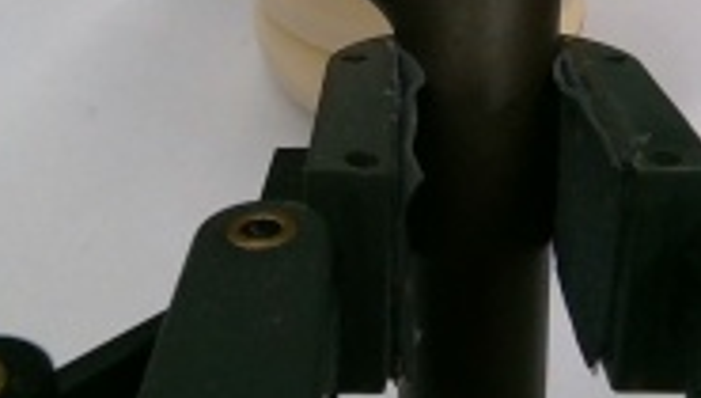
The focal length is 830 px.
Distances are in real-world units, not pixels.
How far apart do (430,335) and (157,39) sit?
0.687ft

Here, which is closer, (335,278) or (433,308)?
(335,278)

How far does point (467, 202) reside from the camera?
9.7 cm

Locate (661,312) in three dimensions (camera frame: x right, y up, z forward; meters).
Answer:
(0.030, -0.011, 0.079)

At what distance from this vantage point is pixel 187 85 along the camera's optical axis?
269 mm

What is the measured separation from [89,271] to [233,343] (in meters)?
0.183

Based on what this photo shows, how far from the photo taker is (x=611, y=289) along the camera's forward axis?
0.262 ft

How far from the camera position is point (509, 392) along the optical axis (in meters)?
0.100

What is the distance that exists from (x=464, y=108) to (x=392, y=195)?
0.079ft

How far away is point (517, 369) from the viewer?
100mm

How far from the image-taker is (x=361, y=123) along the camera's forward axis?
0.084 m

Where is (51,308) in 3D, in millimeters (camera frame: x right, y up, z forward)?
(-78, -28, 227)

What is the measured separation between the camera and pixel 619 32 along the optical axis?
266 millimetres

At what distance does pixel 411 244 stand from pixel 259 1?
0.469ft

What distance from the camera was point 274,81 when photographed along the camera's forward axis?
267 millimetres

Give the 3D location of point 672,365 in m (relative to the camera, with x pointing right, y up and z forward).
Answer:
(0.032, -0.017, 0.081)

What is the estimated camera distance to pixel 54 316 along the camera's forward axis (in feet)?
0.741

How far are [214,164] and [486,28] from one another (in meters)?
0.166

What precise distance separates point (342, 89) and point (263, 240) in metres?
0.025
